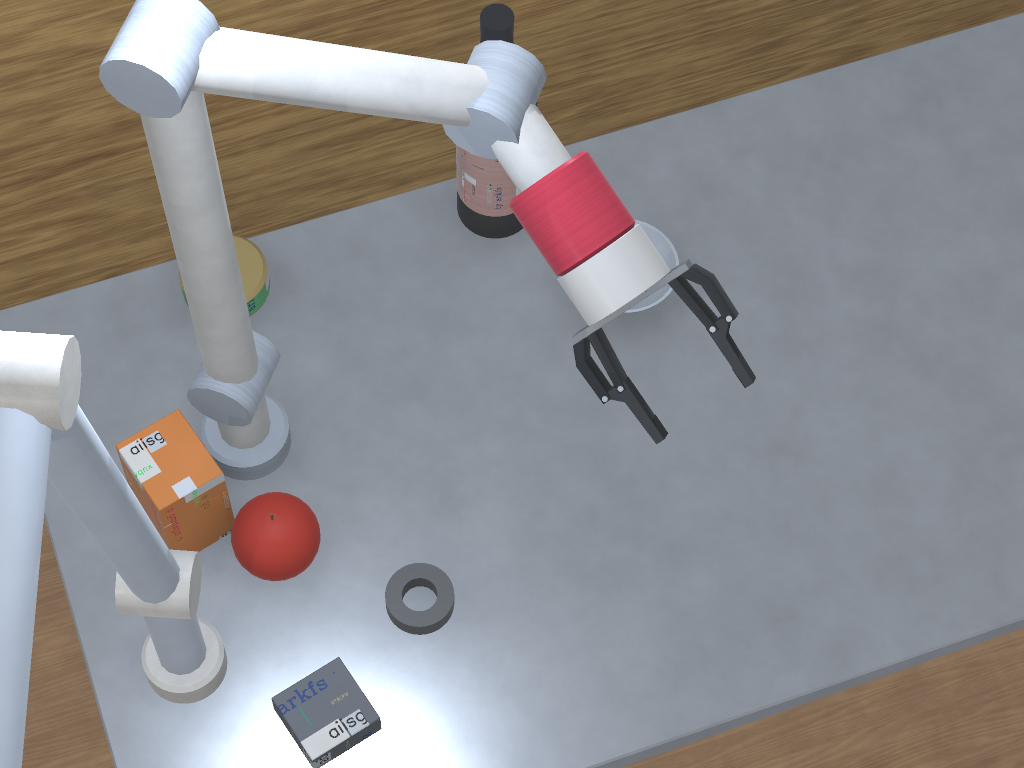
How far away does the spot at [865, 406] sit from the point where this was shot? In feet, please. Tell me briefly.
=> Maybe 6.6 feet.
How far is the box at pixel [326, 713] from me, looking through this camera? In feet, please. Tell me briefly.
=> 6.0 feet from the camera.
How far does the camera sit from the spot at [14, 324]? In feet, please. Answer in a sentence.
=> The depth is 6.7 feet.
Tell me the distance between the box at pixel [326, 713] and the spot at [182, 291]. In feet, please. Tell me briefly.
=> ~1.5 feet
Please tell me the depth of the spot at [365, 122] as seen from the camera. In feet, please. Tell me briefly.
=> Somewhere near 7.8 feet.
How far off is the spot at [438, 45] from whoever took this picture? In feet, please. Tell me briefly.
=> 7.6 feet from the camera.
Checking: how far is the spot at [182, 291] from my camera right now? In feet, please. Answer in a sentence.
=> The spot at [182, 291] sits about 6.7 feet away.
